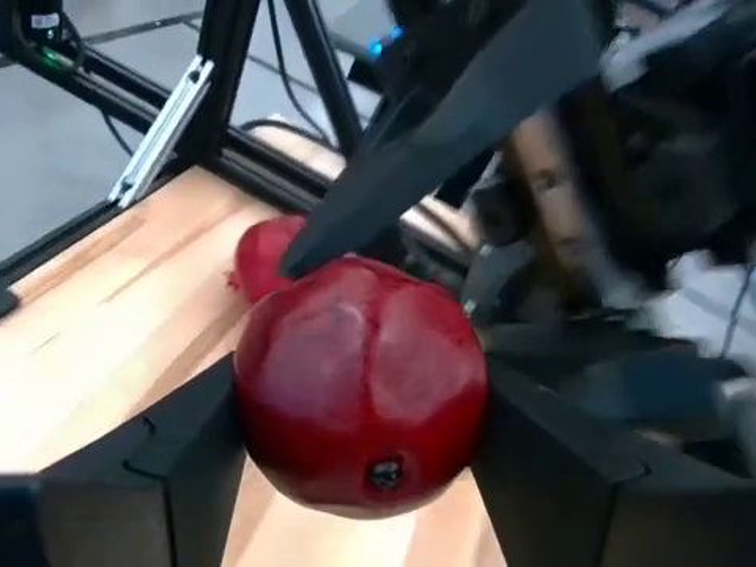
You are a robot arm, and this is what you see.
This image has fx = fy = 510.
<question>How wide is the red apple @ [363, 364], so I know how far to open the claw (centimeters)? Return JSON.</question>
<answer>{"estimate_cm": 4.2}</answer>
<question>Tell me the distance from the viewpoint to the red apple @ [363, 364]. I need it in centimeters. Return JSON.</question>
<answer>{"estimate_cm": 7.9}</answer>
